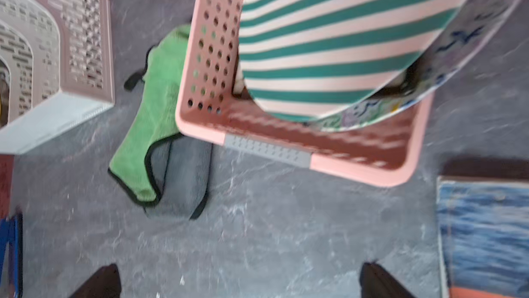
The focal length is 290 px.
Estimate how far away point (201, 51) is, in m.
0.309
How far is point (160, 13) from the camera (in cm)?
46.1
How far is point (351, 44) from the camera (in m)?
0.203
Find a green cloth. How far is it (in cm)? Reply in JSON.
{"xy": [161, 65], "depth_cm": 38.1}
